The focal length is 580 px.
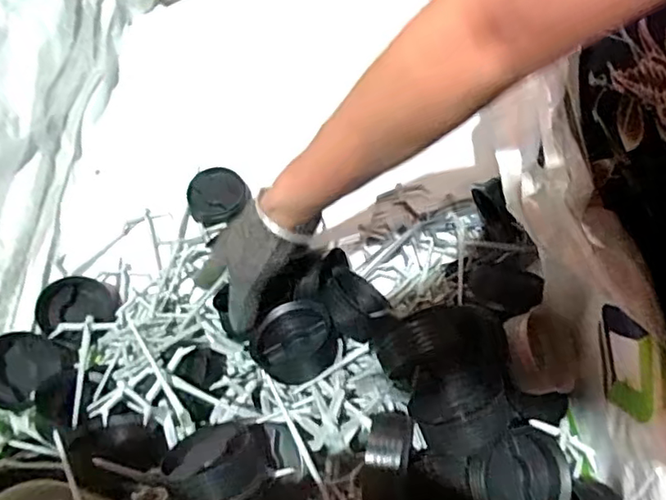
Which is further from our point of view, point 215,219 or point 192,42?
point 192,42

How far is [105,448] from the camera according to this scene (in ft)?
1.662

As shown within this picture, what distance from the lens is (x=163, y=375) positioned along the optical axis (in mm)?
533

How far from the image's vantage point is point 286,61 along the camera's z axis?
100.9 centimetres

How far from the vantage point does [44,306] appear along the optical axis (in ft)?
2.002

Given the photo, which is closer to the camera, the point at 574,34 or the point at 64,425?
the point at 574,34

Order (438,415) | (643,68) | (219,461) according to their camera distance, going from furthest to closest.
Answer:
(438,415) → (219,461) → (643,68)

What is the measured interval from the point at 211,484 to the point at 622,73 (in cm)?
38.9

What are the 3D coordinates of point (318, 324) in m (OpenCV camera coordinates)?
(-0.014, 0.068, 0.534)

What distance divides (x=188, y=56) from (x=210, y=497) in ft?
2.597

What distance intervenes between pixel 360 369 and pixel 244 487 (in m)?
0.151

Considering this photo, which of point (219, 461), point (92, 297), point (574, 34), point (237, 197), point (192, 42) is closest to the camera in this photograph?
point (574, 34)

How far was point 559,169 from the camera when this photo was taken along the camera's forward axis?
0.446 meters

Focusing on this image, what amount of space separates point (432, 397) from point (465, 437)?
42 millimetres

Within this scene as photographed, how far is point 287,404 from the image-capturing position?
0.494 meters

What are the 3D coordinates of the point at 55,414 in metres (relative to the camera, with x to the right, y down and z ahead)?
(-0.261, 0.155, 0.548)

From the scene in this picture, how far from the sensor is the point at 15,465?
1.732ft

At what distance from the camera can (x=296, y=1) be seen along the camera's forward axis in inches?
36.44

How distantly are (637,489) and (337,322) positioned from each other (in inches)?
10.57

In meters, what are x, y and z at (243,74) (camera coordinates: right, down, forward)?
(-0.158, -0.312, 1.033)

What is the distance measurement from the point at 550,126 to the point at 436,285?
197 millimetres

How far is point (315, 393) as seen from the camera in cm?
49.4

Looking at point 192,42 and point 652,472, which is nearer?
point 652,472
